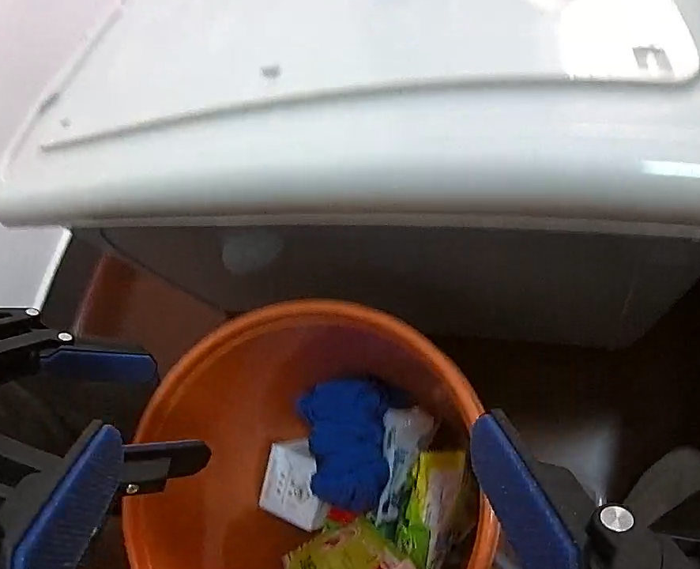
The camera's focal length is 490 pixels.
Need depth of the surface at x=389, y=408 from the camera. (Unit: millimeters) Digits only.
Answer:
384
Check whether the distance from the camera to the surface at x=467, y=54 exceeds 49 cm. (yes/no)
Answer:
No.
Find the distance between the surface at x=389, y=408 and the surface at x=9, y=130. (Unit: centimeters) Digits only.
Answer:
71.7
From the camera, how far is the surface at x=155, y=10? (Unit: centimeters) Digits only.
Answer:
42.3
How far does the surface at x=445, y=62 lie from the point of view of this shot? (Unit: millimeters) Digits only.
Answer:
235
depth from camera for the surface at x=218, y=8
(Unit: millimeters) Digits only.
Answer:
365
